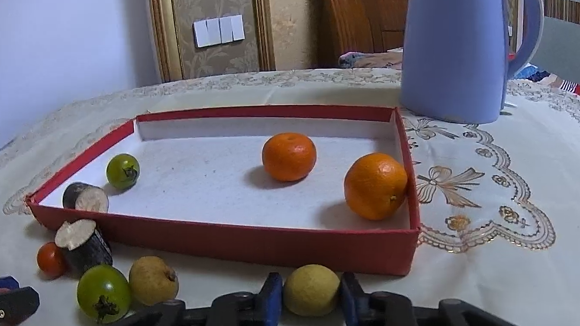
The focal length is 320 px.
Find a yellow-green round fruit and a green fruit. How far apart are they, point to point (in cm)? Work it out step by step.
Yellow-green round fruit: at (311, 287), depth ≈ 13.4 cm
Green fruit: at (104, 297), depth ≈ 14.0 cm
Gap in the image plane ≈ 11.0 cm
Depth gap = 14.0 - 13.4 = 0.6 cm
Straight-line distance = √(gap in the image plane² + depth gap²) = √(11.0² + 0.6²) = 11.0 cm
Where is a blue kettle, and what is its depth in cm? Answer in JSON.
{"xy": [458, 69], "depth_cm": 34.2}
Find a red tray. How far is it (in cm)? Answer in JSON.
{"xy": [203, 195], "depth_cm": 25.6}
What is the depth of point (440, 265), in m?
0.179
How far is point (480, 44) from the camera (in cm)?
32.1
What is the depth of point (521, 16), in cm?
210.7
